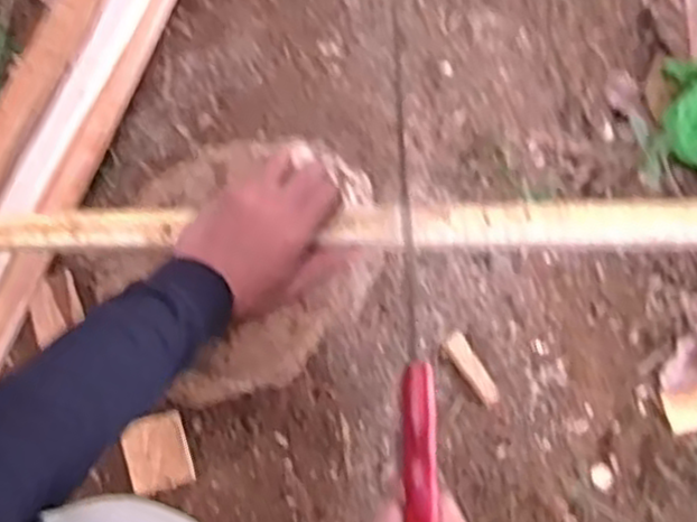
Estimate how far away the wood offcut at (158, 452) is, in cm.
77.0
